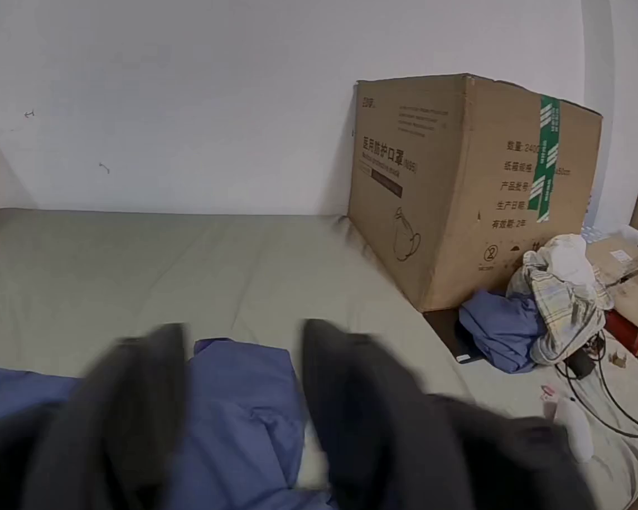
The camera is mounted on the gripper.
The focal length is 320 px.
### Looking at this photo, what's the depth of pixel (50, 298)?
approximately 52.3 centimetres

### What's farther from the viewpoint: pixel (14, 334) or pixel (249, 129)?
pixel (249, 129)

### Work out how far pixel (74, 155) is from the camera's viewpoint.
approximately 88.2 centimetres

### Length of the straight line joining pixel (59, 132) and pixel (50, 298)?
approximately 73.0 centimetres

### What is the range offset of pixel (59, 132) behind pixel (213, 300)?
approximately 17.6 centimetres

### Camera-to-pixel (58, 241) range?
approximately 73.7 centimetres

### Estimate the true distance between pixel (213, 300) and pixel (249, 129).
approximately 63.9 centimetres

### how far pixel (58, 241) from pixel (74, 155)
approximately 38.5 centimetres

